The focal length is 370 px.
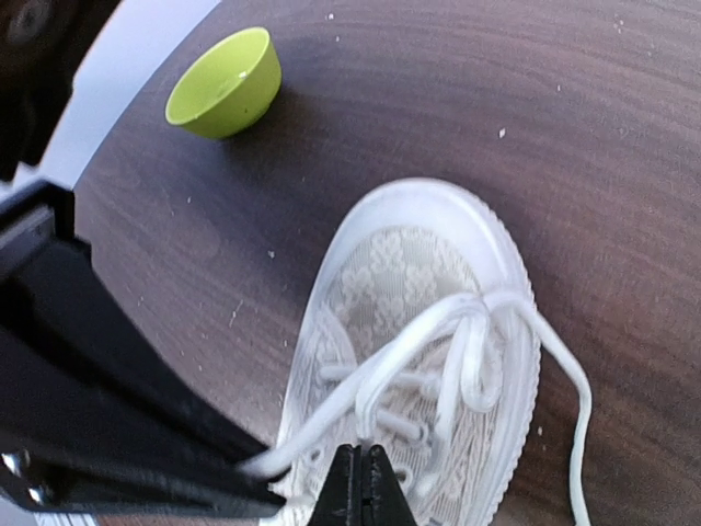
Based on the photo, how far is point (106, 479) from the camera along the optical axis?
0.213 ft

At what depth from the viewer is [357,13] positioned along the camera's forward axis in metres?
0.313

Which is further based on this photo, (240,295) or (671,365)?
(240,295)

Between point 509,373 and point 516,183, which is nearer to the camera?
point 509,373

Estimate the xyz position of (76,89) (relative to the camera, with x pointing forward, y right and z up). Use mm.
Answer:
(443, -459, 281)

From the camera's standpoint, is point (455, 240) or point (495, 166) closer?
point (455, 240)

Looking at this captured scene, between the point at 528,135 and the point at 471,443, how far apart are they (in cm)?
16.5

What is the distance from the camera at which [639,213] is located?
0.147 meters

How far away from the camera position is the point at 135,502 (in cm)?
6.7

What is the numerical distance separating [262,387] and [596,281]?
7.18 inches

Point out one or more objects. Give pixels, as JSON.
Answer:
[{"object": "green bowl", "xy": [225, 81]}]

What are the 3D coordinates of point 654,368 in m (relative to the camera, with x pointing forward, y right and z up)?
(0.120, 0.130, -0.047)

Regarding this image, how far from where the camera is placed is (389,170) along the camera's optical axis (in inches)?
8.63

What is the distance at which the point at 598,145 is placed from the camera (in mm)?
168

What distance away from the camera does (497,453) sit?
4.66 inches

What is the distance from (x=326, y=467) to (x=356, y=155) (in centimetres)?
18.2

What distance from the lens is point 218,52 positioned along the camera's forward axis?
29.9 cm

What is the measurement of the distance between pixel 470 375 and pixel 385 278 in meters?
0.059
